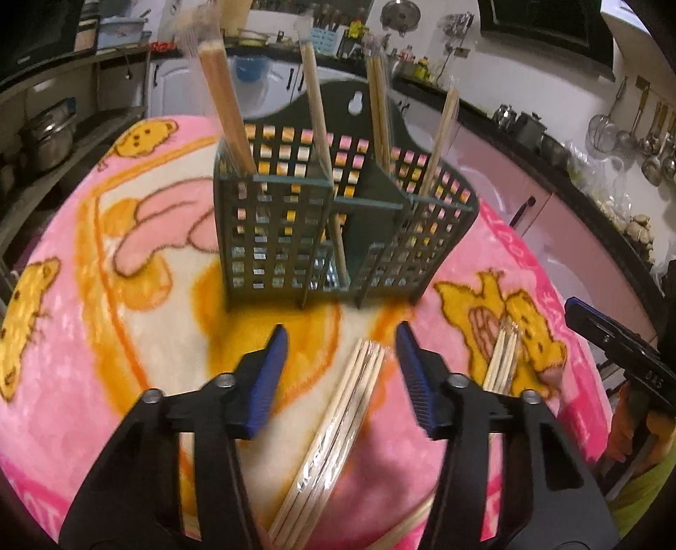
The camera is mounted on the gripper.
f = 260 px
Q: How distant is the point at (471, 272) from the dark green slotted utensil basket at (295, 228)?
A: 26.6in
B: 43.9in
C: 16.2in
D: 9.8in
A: D: 9.8in
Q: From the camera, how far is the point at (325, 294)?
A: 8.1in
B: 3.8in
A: A: 8.1in
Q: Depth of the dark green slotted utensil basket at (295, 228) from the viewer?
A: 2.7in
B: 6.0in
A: B: 6.0in
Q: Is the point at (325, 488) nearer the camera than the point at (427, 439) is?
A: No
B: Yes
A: B: Yes
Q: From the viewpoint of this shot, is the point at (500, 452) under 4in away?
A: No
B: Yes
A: A: No
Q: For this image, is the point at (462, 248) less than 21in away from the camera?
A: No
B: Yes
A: B: Yes
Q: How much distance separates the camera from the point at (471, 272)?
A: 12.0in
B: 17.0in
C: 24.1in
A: A: 12.0in
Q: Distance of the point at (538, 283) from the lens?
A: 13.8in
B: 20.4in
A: A: 13.8in
